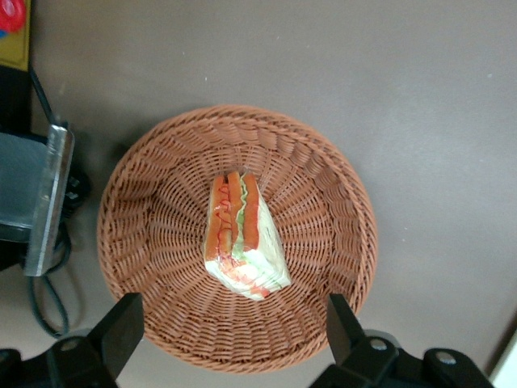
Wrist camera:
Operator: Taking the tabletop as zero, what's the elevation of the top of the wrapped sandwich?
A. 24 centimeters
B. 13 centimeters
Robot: B.
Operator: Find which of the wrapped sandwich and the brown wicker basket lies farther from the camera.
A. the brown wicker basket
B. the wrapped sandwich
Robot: A.
